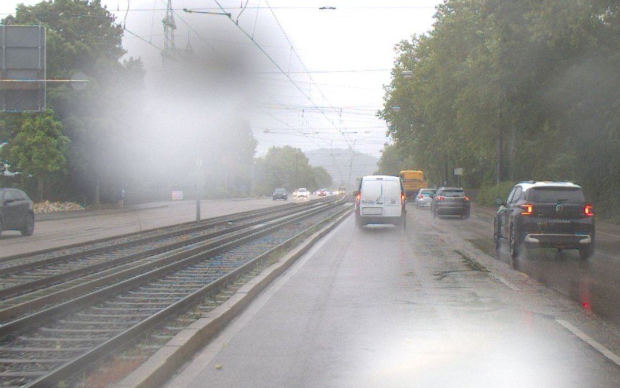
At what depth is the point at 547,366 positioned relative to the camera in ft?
24.9

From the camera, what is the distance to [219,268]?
773 inches

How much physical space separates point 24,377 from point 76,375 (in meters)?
0.61

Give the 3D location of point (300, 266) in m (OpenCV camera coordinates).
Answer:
(-0.16, 1.23, 16.91)

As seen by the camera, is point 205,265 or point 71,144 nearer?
point 205,265

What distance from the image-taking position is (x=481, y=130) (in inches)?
2804

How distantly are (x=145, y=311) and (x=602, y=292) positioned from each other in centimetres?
991

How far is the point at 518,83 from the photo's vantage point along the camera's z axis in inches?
1542

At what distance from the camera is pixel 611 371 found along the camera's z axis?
7568 millimetres

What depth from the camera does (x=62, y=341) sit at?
10834 mm

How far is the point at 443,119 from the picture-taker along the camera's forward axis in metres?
75.1

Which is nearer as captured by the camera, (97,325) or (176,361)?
(176,361)

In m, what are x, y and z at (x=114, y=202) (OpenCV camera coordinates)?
(-15.81, 0.68, 78.90)

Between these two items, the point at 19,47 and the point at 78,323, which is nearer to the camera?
the point at 78,323

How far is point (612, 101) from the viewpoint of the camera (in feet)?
119

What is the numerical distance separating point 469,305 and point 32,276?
10.0 m

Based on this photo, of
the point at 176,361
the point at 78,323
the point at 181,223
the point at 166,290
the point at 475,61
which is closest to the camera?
the point at 176,361

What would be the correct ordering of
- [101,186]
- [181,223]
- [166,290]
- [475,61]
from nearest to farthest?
[166,290] < [181,223] < [475,61] < [101,186]

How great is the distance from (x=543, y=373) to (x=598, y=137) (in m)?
32.0

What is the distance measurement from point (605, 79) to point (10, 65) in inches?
998

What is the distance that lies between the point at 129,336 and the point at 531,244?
10919mm

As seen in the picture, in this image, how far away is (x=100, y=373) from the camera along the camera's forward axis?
7.63 m

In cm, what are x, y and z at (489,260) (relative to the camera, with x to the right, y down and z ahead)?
(358, 128, 1870)
